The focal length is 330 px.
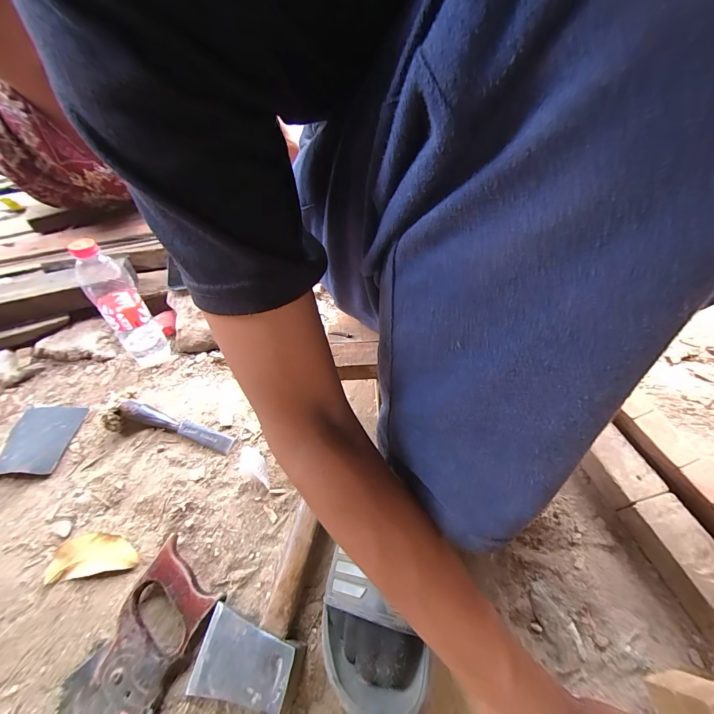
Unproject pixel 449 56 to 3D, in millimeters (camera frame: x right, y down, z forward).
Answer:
(24, -79, 86)

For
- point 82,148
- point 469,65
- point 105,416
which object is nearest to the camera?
point 469,65

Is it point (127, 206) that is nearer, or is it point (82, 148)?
point (82, 148)

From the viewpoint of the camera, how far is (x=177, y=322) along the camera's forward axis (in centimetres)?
60.1

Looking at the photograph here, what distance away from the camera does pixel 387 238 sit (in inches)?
5.83

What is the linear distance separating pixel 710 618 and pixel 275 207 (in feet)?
1.747

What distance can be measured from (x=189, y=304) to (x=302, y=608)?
0.517 metres

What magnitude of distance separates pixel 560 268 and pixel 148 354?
668 mm

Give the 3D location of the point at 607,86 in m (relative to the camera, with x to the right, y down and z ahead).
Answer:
(0.057, -0.061, 0.074)

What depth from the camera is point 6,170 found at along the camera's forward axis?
2.139 ft

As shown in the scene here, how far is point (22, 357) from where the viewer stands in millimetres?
586

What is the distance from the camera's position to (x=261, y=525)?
0.414 meters

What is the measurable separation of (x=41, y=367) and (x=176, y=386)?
26.2 cm

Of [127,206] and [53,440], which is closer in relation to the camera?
[53,440]

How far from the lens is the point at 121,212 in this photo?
80.2 cm

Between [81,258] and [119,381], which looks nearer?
[81,258]

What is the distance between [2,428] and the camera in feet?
1.712

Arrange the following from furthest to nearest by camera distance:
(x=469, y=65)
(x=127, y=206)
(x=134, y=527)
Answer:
(x=127, y=206)
(x=134, y=527)
(x=469, y=65)

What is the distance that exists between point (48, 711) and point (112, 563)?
4.84 inches

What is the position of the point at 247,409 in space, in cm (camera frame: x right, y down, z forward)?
(-17.3, 8.3, 51.7)

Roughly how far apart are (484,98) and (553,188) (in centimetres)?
3.1

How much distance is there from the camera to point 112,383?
0.565 meters

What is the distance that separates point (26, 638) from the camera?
0.357m
